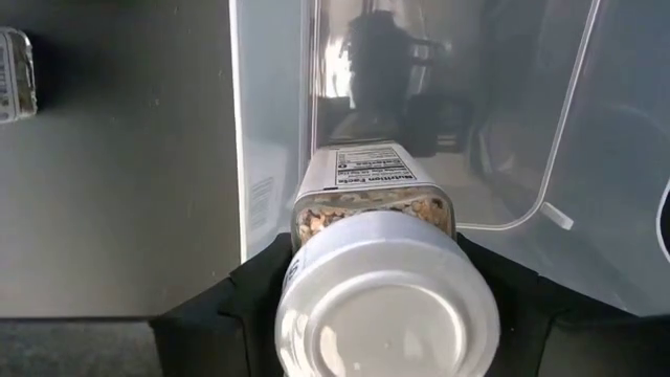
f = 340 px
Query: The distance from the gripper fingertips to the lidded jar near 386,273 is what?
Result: Looks like 4.8 centimetres.
